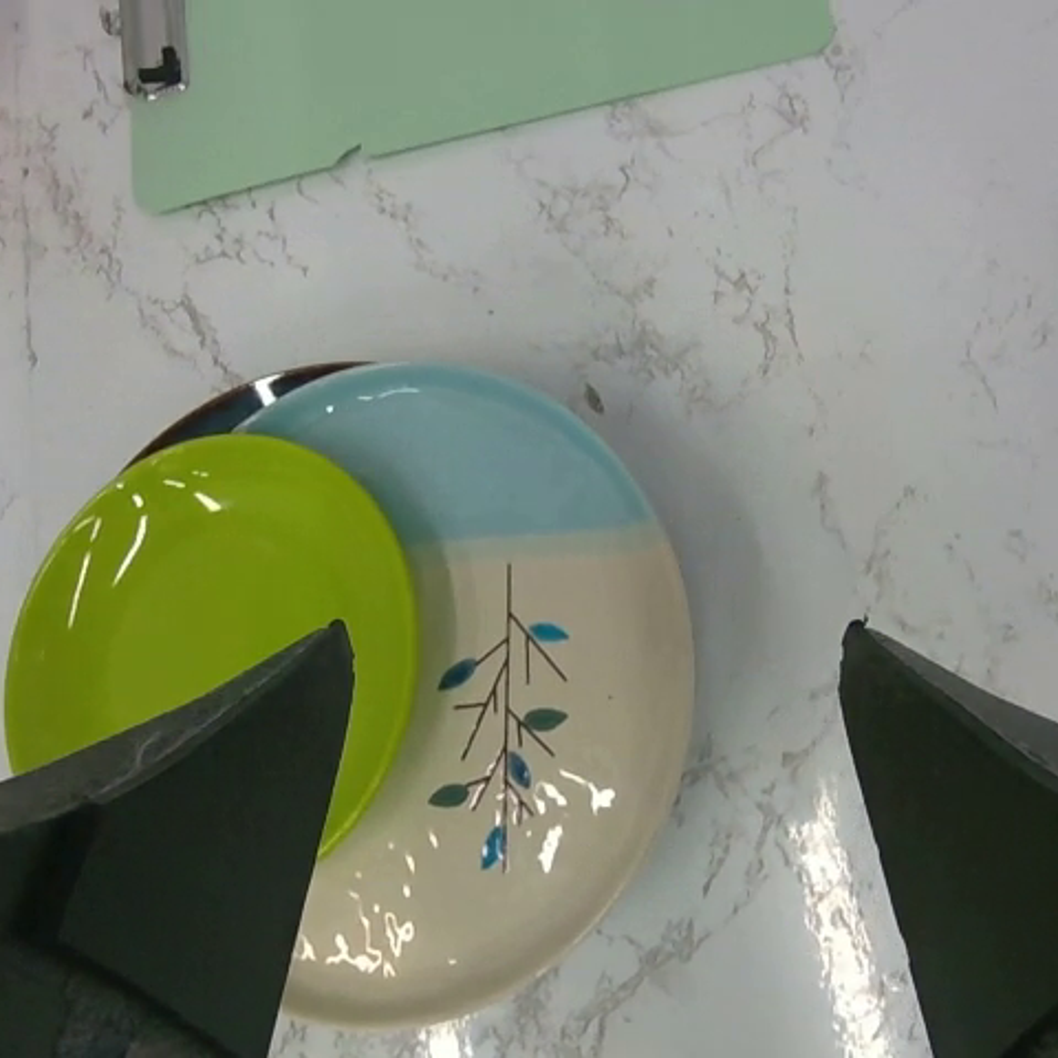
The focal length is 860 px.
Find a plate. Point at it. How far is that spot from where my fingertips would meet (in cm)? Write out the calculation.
Where the fingertips would meet: pixel (593, 651), depth ≈ 14.9 cm
Plate: pixel (527, 794), depth ≈ 25.5 cm
Forward = object depth − fingertip depth = 25.5 − 14.9 = 10.6 cm
Right of the fingertips ≈ -2.1 cm
Down from the fingertips ≈ 5.7 cm
Straight-line distance = √(forward² + right² + down²) = √(10.6² + (-2.1)² + 5.7²) = 12.2 cm
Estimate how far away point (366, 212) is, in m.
0.36
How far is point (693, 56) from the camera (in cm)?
35.6
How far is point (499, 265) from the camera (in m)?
0.35
